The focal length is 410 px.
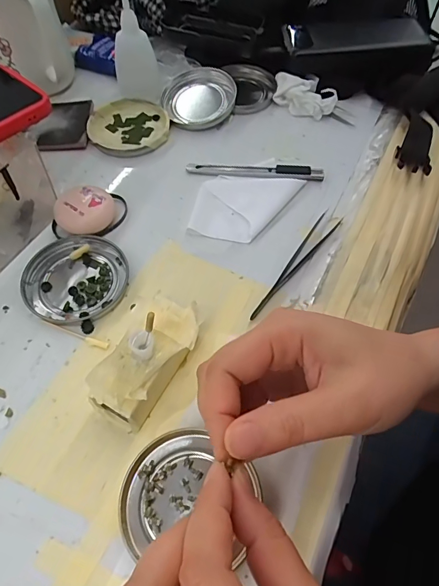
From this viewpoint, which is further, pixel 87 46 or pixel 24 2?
pixel 87 46

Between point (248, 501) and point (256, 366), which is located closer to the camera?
point (248, 501)

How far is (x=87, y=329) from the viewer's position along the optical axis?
30.0 centimetres

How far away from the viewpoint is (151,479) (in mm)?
246

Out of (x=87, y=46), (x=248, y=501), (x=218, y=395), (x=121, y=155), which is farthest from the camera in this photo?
(x=87, y=46)

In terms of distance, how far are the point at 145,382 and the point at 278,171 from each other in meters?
0.235

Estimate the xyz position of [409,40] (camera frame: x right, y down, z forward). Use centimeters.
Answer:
(19.7, -26.1, 42.6)

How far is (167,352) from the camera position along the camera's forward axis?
258mm

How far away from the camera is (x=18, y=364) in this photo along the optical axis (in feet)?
0.947

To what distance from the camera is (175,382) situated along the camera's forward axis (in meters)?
0.282

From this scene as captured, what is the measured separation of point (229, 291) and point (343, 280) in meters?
0.090

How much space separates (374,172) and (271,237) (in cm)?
13.1

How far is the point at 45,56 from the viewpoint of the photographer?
404mm

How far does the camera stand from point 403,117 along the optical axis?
1.397 ft

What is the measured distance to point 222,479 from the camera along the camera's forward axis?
16.4 cm

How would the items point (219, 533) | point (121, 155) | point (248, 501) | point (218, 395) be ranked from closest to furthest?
point (219, 533), point (248, 501), point (218, 395), point (121, 155)

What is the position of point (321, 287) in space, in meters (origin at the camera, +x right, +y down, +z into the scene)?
(0.080, -0.004, 0.322)

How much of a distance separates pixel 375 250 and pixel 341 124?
17.0cm

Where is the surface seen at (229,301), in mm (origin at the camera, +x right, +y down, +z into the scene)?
(8, 7, 316)

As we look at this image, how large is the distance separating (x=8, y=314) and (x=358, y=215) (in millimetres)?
294

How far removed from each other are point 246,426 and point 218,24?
0.461 metres

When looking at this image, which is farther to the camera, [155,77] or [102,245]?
[155,77]

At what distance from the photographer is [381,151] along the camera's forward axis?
1.328ft
